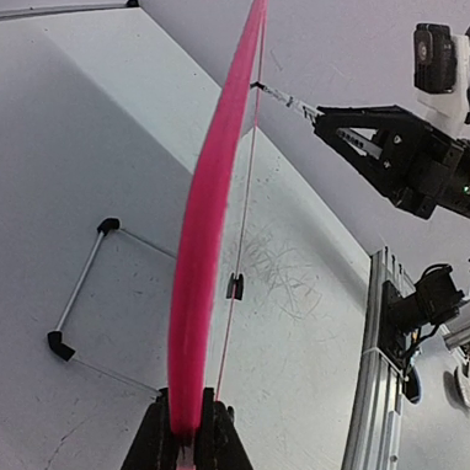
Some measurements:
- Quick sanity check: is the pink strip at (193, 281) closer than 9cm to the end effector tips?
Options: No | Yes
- Yes
